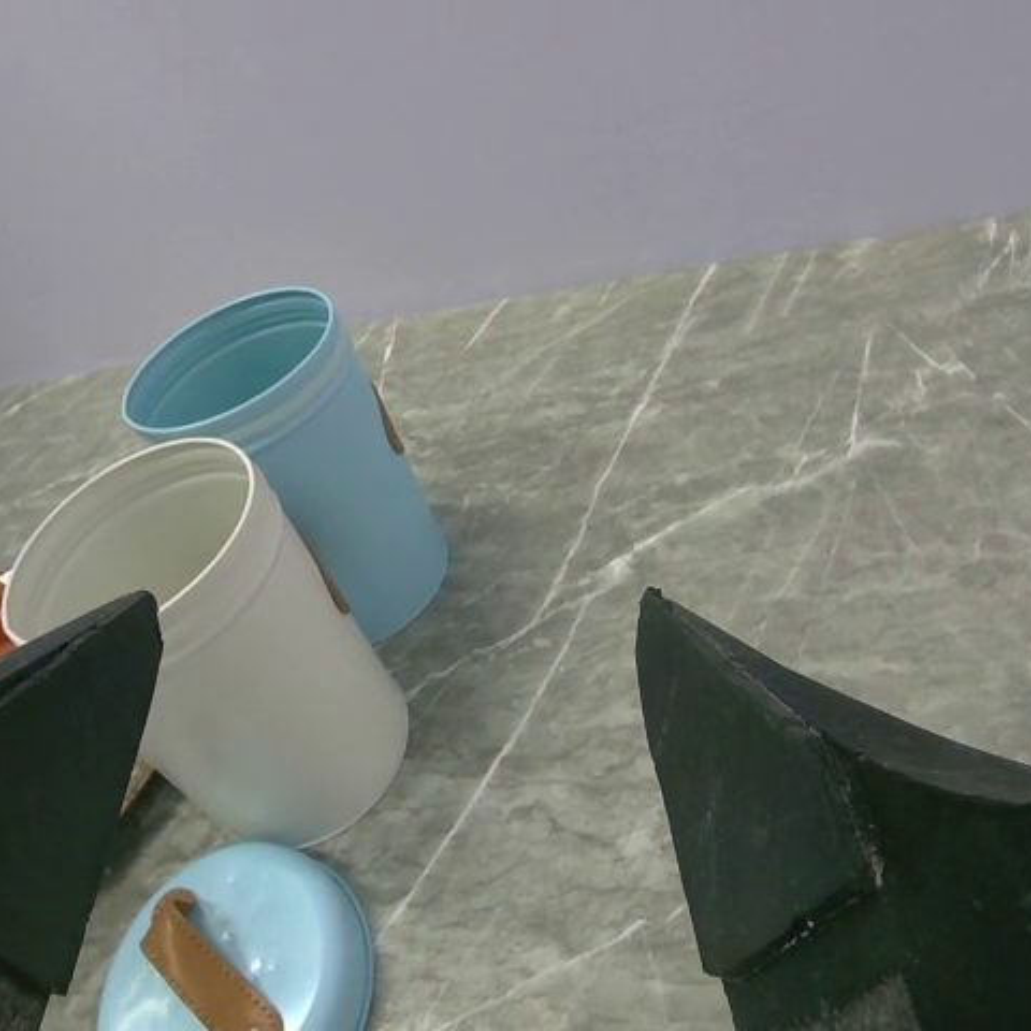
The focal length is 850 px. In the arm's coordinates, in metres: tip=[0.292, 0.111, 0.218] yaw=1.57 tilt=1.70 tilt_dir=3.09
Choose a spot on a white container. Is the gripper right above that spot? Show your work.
White container: pixel (280, 709)
Going straight down, the gripper lands at: (635, 1006)
Offset right in the picture ≈ -0.104 m
Offset up in the picture ≈ 0.090 m
Picture right, in the arm's axes = (cos(yaw), sin(yaw)) = (cos(1.57), sin(1.57)) = (0.001, 1.000)
Picture up, in the arm's axes = (-sin(yaw), cos(yaw)) = (-1.000, 0.001)
Move = offset right · picture right + offset up · picture up = -0.104 · (0.001, 1.000) + 0.090 · (-1.000, 0.001) = (-0.090, -0.104) m
Goal = tip + move = (0.292, 0.111) + (-0.090, -0.104) = (0.202, 0.007) m
Length of the move = √((-0.090)² + (-0.104)²) = 0.138 m
Lined up (within 0.02 m)? 0.138 ≥ 0.02, so no
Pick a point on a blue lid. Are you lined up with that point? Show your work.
Blue lid: pixel (273, 911)
Going straight down, the gripper lands at: (635, 1006)
Offset right in the picture ≈ -0.127 m
Offset up in the picture ≈ 0.038 m
Picture right, in the arm's axes = (cos(yaw), sin(yaw)) = (cos(1.57), sin(1.57)) = (0.001, 1.000)
Picture up, in the arm's axes = (-sin(yaw), cos(yaw)) = (-1.000, 0.001)
Move = offset right · picture right + offset up · picture up = -0.127 · (0.001, 1.000) + 0.038 · (-1.000, 0.001) = (-0.038, -0.127) m
Goal = tip + move = (0.292, 0.111) + (-0.038, -0.127) = (0.254, -0.016) m
Length of the move = √((-0.038)² + (-0.127)²) = 0.133 m
Lined up (within 0.02 m)? 0.133 ≥ 0.02, so no
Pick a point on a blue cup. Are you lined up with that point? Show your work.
Blue cup: pixel (260, 359)
Going straight down, the gripper lands at: (635, 1006)
Offset right in the picture ≈ -0.119 m
Offset up in the picture ≈ 0.277 m
Picture right, in the arm's axes = (cos(yaw), sin(yaw)) = (cos(1.57), sin(1.57)) = (0.001, 1.000)
Picture up, in the arm's axes = (-sin(yaw), cos(yaw)) = (-1.000, 0.001)
Move = offset right · picture right + offset up · picture up = -0.119 · (0.001, 1.000) + 0.277 · (-1.000, 0.001) = (-0.277, -0.119) m
Goal = tip + move = (0.292, 0.111) + (-0.277, -0.119) = (0.015, -0.008) m
Length of the move = √((-0.277)² + (-0.119)²) = 0.301 m
Lined up (within 0.02 m)? 0.301 ≥ 0.02, so no
